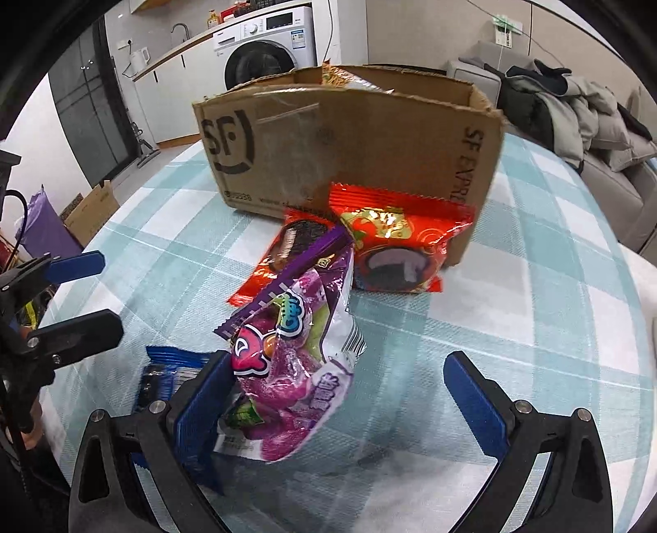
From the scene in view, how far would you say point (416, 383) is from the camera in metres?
0.137

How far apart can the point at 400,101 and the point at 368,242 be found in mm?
77

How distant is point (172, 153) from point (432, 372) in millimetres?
2889

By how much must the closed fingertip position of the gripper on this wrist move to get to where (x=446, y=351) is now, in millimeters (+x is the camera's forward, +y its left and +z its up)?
(18, -67, -6)

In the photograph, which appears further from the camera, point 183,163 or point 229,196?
point 183,163

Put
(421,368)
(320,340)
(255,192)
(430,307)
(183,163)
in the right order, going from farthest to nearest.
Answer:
(183,163)
(255,192)
(430,307)
(421,368)
(320,340)

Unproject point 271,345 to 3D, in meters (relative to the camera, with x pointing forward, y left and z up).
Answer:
(0.089, 0.025, -0.022)

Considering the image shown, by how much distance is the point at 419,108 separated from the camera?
99mm

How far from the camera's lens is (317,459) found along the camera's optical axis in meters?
0.115

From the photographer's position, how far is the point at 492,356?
14.1 cm

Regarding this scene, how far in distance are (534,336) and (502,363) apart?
0.040m

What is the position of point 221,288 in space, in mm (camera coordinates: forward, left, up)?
(189, 96, -4)

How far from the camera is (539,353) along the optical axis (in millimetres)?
137

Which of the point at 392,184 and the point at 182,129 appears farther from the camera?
the point at 182,129

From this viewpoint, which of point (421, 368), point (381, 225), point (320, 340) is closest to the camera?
point (320, 340)

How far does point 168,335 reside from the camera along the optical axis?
0.165 m

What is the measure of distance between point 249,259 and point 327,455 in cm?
16.3

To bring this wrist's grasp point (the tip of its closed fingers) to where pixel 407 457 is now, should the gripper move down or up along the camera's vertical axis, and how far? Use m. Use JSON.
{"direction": "down", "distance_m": 0.060}

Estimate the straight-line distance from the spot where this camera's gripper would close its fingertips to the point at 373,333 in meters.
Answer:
0.035

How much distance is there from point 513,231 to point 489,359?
0.476ft

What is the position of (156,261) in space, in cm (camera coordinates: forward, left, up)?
(21.5, 19.5, 2.4)

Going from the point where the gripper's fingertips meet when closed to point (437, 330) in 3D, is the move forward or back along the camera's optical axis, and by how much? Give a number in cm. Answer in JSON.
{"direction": "forward", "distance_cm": 2.7}

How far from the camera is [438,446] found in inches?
4.48

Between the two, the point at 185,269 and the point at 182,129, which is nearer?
the point at 185,269

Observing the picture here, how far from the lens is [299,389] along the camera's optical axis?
82 mm

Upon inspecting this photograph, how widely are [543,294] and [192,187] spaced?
0.434 metres

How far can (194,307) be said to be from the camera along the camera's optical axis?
180 mm
